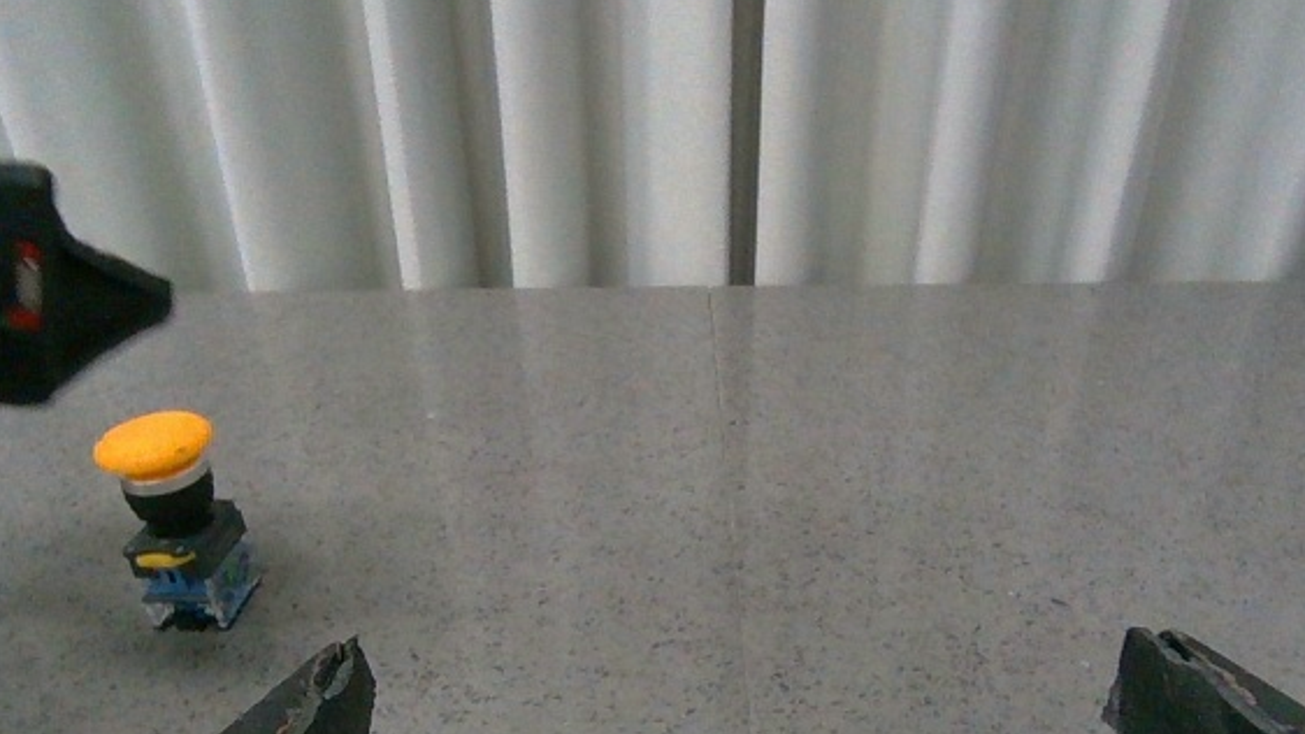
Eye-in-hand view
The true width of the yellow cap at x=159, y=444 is 36 mm.
